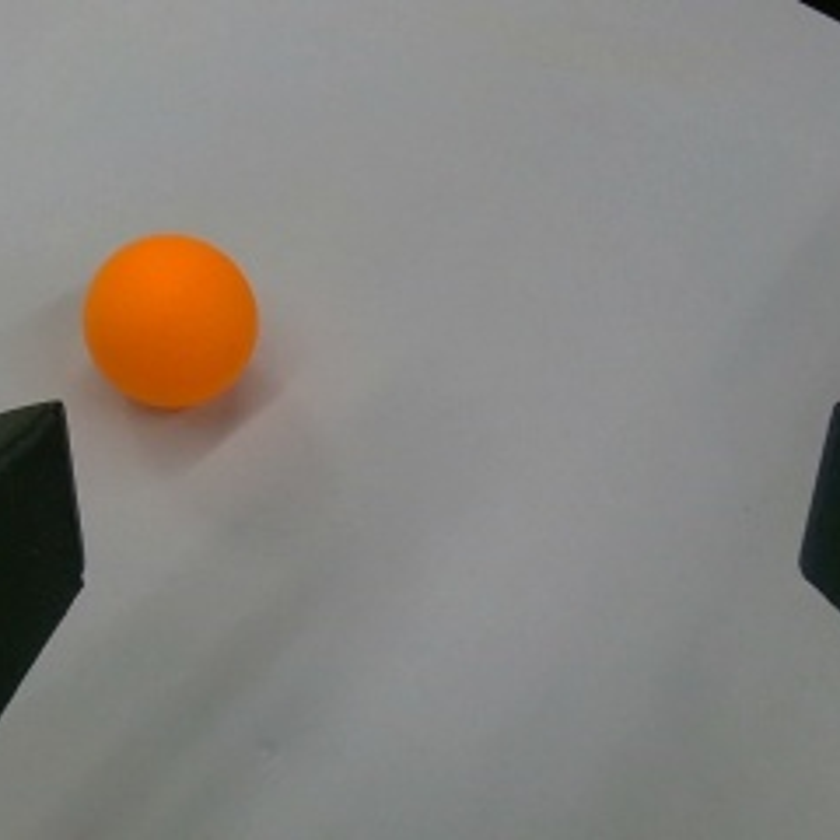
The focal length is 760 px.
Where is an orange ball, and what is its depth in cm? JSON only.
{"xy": [173, 306], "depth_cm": 16.6}
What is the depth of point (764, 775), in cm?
16.8
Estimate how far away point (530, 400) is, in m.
0.211
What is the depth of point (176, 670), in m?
0.160
